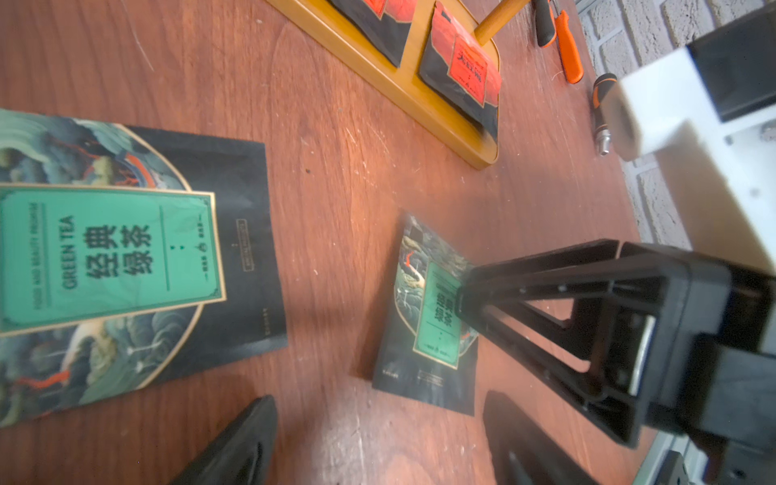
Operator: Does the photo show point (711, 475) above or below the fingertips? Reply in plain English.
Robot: In the photo, point (711, 475) is below the fingertips.
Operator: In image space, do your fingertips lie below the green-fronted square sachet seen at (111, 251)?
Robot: Yes.
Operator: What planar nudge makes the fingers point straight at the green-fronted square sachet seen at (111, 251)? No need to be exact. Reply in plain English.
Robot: Lining up the fingers on the green-fronted square sachet seen at (111, 251) means moving them 82 mm left and 51 mm up.
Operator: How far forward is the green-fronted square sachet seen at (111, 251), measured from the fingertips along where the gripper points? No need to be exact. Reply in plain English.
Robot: Looking down the gripper's axis, the fingertips are behind the green-fronted square sachet seen at (111, 251) by 11 mm.
